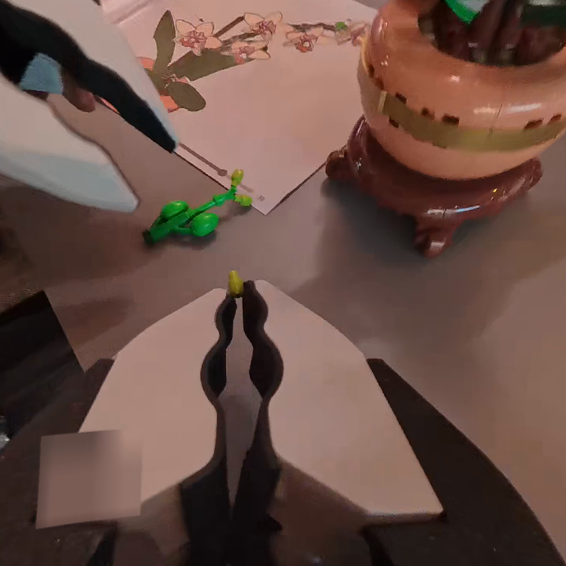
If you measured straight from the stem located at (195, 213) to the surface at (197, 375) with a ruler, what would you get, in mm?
Around 125 mm.

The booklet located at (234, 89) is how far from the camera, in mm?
Around 259 mm.

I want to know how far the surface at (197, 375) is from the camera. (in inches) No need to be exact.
Around 3 in.

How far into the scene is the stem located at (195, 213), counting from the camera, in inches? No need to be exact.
Around 8 in.

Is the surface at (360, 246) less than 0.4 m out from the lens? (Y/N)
Y.

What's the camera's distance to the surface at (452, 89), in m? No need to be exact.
Around 0.14 m.

